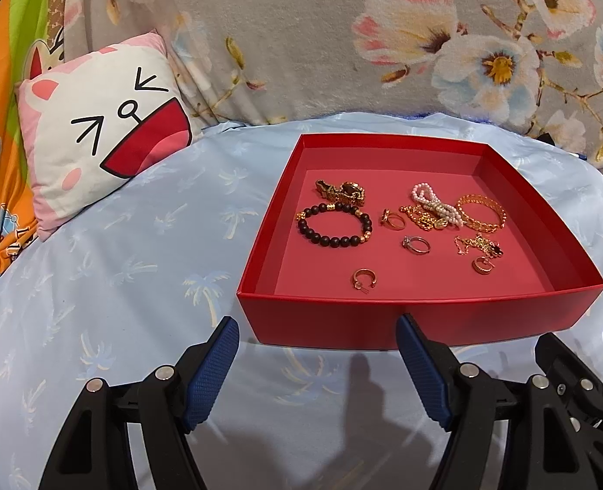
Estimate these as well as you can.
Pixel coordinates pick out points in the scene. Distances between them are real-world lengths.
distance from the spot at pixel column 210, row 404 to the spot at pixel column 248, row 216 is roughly twenty-one centimetres
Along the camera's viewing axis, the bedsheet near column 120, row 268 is twenty-two centimetres out.
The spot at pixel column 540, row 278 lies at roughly sixteen centimetres from the camera.
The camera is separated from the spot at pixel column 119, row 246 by twenty-five centimetres.
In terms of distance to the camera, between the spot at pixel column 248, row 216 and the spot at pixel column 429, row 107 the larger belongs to the spot at pixel column 429, row 107.
